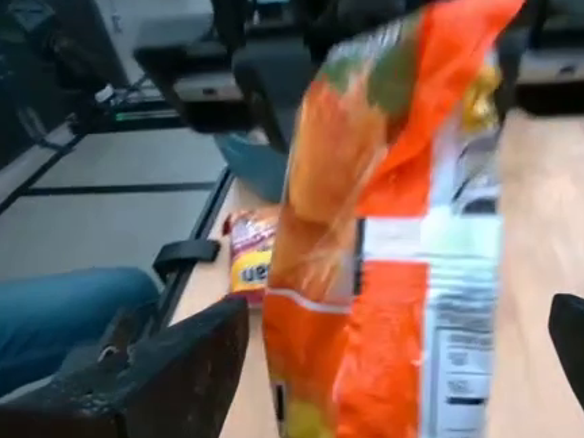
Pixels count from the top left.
Question: From this vantage point, how far off is the packet at (406, 122) in centimeters? Return JSON.
Answer: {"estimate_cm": 7.5}

